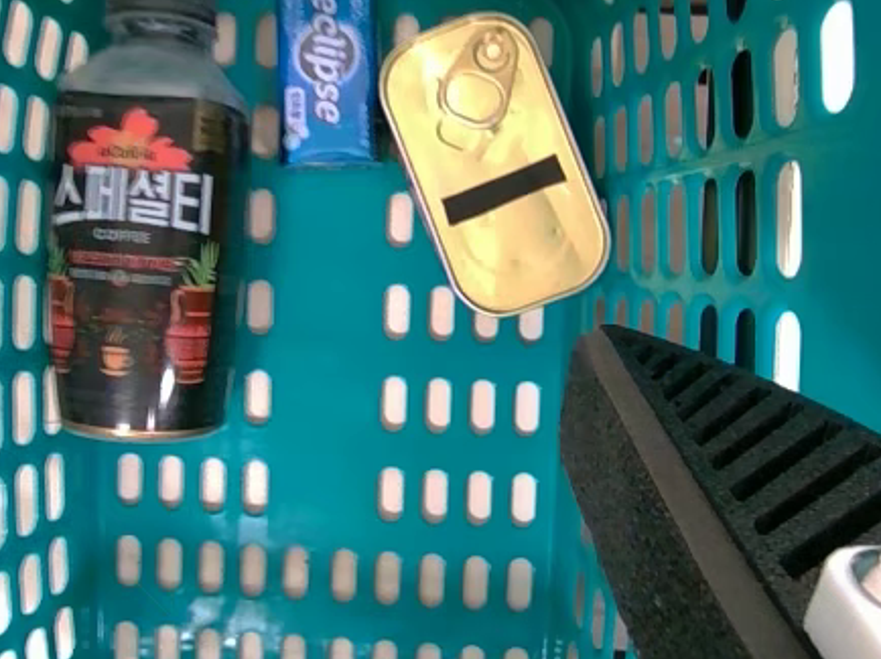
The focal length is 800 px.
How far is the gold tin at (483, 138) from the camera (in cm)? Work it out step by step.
Actual size ≈ 10.0 cm
Edges: (440, 27), (548, 301)
Apparent size = √((548 − 440)² + (301 − 27)²) = 295 px
Depth = focal length × actual size ÷ apparent size = 800 × 10.0 ÷ 295 = 27.1 cm
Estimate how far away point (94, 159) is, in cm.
25.8
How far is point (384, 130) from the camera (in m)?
0.314
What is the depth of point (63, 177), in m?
0.262
